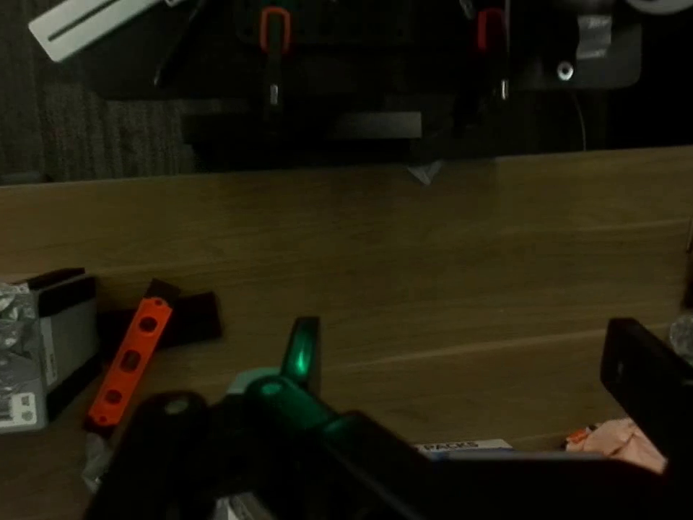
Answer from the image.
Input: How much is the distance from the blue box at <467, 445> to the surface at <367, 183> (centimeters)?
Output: 43.9
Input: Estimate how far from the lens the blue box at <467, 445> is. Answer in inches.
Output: 32.5
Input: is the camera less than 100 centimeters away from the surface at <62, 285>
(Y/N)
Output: Y
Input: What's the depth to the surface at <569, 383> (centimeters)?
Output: 84.6
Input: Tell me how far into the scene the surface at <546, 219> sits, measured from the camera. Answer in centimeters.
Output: 82.1
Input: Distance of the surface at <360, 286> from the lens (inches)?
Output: 31.0
